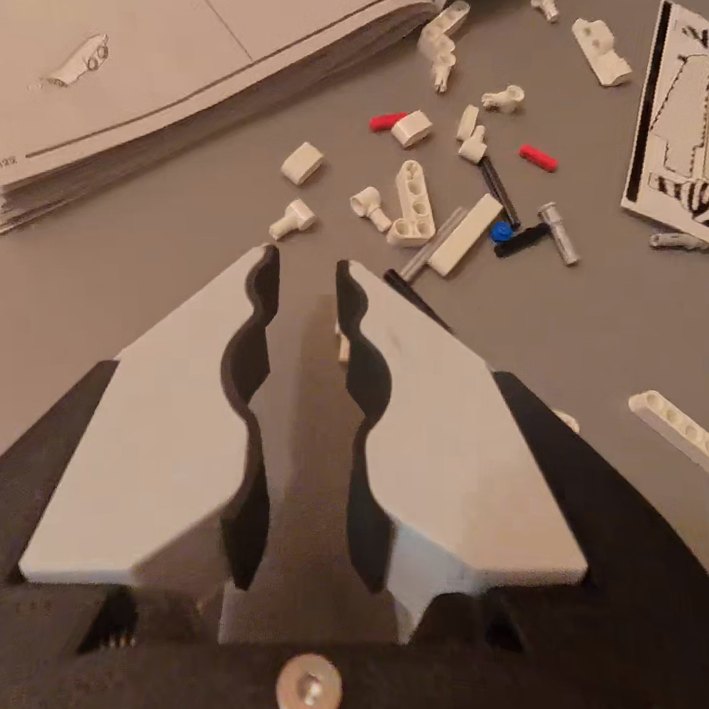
Q1. Depth estimate for the white five-hole beam at (686, 434), please.
A1. 0.197 meters

Q2. Along the viewing direction, how far away is the surface at (206, 173)?
A2. 0.182 meters

Q3. What's the range from the camera to the surface at (212, 77)?
A3. 0.177 meters

Q4. how far away is the surface at (413, 241) from the camera in this shot
A4. 0.191 meters

Q5. Tell me the distance between the camera and the surface at (658, 572).
A5. 0.069 meters

Q6. Can you tell how far the surface at (502, 61) is from the camera?
A6. 0.236 meters

Q7. what depth is the surface at (631, 36) at
A7. 0.262 meters

Q8. Distance from camera to the surface at (704, 233): does it exceed 0.37 meters?
A8. no

